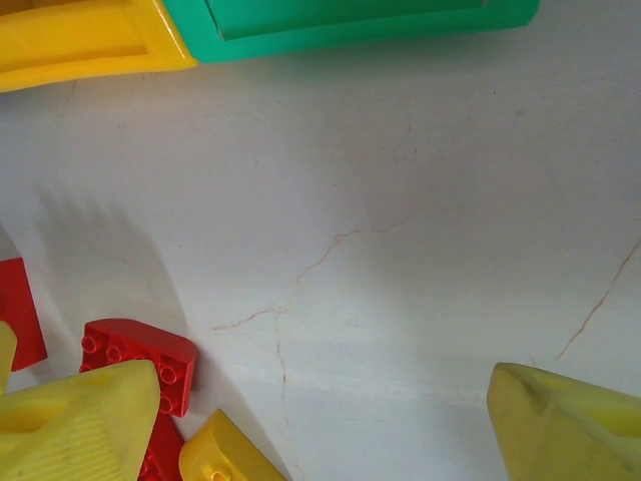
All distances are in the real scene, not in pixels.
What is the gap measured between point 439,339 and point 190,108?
15.8 centimetres

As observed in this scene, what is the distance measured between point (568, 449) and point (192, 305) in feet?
0.575

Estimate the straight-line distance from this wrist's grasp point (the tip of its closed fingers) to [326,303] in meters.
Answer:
0.090

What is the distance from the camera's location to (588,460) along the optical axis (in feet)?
0.202

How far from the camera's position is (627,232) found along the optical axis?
14.6 centimetres

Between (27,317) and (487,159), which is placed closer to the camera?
(487,159)

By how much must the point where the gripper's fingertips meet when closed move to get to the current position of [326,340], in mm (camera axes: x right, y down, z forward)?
(2, 13, 92)

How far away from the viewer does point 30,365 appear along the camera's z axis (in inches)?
9.15

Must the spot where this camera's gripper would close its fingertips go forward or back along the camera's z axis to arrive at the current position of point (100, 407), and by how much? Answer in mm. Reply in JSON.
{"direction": "back", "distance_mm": 23}

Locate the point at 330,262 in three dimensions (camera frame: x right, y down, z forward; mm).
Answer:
(5, 10, 180)

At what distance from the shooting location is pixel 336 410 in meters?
0.189

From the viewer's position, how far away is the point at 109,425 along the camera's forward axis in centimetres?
7.5

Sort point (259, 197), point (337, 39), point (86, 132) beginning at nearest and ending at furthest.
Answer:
point (337, 39)
point (259, 197)
point (86, 132)

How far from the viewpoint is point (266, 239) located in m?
0.188

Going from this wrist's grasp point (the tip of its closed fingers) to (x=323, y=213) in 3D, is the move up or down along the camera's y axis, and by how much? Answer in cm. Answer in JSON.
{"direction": "up", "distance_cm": 4.6}

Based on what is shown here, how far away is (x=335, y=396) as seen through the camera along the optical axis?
189 mm

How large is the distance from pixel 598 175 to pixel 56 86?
0.857 ft

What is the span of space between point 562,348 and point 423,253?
6.7 cm

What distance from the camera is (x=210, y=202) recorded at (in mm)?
193

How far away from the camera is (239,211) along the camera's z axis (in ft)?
0.622

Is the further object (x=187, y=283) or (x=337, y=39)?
(x=187, y=283)

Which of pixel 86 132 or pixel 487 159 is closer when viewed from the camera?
pixel 487 159

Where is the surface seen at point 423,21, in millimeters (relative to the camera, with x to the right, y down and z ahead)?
(34, -71, 127)

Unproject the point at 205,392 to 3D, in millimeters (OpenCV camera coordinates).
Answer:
(-60, 81, 209)

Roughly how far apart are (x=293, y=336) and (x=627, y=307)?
0.138 meters

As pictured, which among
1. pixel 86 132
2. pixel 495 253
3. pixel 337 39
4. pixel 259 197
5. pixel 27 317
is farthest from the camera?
pixel 27 317

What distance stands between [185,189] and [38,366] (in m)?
0.156
